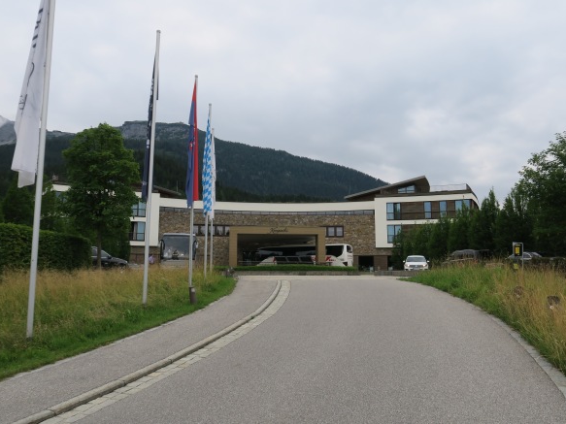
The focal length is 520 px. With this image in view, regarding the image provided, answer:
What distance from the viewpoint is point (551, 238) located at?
79.6ft

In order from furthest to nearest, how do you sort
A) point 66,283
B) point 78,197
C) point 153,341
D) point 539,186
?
point 78,197 > point 539,186 > point 66,283 > point 153,341

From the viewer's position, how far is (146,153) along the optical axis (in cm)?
1390

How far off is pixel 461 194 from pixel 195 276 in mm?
52035

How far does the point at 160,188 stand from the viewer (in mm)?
66952

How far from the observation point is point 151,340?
9557mm

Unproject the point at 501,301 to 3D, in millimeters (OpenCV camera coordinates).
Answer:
(5221, 2135, 12347)

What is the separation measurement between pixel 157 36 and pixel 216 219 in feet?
174

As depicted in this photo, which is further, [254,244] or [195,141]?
[254,244]

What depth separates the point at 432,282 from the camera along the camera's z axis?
21.2 metres

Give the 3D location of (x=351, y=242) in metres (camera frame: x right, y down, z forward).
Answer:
(8.95, 3.91, 67.12)

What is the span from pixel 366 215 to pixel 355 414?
63.1 metres

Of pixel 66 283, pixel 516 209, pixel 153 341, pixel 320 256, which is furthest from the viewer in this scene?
pixel 320 256

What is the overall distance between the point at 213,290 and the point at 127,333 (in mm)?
8007

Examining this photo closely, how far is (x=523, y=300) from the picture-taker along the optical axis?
11.2m

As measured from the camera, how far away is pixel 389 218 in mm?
66238

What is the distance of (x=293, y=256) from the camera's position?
2347 inches

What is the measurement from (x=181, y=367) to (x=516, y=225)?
3431cm

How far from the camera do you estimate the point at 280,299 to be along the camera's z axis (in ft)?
53.9

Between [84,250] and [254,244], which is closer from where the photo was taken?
[84,250]

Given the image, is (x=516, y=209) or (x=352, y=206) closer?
(x=516, y=209)

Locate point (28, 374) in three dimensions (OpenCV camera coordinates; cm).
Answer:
(-347, 221, 704)

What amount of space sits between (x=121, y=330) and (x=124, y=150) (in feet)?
64.9
